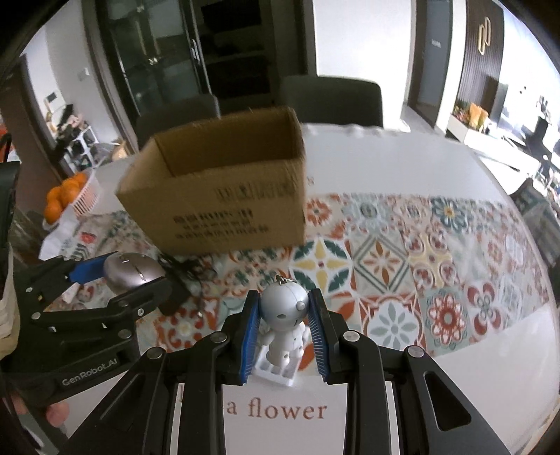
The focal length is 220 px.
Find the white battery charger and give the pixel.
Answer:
(273, 368)

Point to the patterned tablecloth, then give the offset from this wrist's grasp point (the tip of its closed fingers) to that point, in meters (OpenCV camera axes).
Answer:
[402,258], offset (0.179, -0.010, 0.160)

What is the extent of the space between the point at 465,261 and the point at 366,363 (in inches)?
13.93

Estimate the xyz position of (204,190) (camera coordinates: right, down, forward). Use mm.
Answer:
(-83, -52, 211)

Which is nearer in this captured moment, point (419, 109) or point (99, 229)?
point (99, 229)

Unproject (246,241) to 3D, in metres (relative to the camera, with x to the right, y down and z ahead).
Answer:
(-0.050, 0.001, 0.295)

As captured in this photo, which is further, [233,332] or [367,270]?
[367,270]

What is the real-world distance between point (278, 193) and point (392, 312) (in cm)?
20.7

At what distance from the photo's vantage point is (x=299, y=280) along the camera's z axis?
0.29 m

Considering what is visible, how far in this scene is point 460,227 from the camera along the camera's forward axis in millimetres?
310

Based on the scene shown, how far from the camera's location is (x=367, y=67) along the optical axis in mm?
935

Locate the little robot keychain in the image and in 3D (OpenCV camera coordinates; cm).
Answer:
(285, 320), at (0.1, 4.0, 10.5)

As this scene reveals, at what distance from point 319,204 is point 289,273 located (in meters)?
0.14

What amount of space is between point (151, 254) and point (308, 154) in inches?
15.26

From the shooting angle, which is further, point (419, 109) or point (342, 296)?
point (419, 109)

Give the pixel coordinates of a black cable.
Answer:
[186, 270]

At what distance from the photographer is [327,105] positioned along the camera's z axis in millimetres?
635

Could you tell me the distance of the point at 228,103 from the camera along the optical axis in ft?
8.65

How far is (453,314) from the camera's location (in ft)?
0.74

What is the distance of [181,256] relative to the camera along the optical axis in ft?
1.05

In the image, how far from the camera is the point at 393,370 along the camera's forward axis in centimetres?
6.0
